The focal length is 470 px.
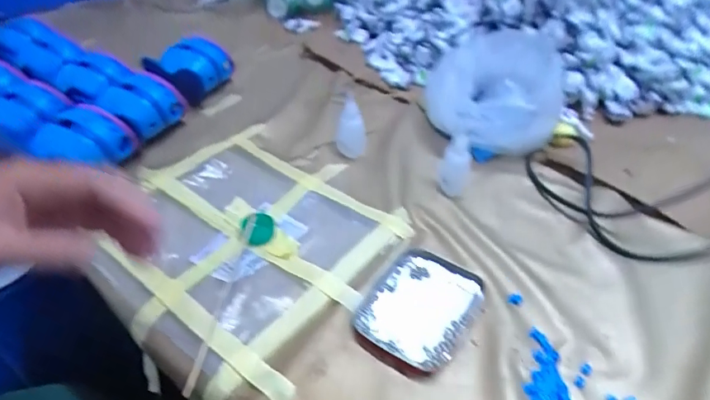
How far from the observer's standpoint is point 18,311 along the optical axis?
0.492m

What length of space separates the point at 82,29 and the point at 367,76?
1.956ft

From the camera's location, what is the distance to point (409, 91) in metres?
0.654

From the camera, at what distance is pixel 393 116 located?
663 millimetres

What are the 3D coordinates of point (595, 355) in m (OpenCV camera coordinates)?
(0.186, 0.120, 0.366)

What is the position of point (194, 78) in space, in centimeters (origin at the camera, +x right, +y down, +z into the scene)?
(-20.7, -15.6, 61.2)

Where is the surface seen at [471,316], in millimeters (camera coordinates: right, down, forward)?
(95, 95, 387)

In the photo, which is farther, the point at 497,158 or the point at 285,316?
the point at 497,158

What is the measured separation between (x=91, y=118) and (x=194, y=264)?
0.655ft

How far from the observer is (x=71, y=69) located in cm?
58.0

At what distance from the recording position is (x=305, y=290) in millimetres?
402

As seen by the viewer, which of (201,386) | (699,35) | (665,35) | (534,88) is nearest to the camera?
(201,386)

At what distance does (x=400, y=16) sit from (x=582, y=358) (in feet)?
1.809

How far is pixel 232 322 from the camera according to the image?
0.375m

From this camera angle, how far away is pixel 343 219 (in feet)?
1.518

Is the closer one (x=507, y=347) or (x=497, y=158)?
(x=507, y=347)

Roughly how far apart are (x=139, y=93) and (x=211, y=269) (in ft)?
0.797

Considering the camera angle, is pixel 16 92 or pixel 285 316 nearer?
pixel 285 316

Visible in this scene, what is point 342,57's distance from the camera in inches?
26.91

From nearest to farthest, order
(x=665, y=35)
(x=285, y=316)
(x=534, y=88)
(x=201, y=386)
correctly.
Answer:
(x=201, y=386)
(x=285, y=316)
(x=534, y=88)
(x=665, y=35)

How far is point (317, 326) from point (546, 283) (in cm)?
20.2

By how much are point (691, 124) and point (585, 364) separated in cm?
45.1

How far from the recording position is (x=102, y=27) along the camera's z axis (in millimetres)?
889
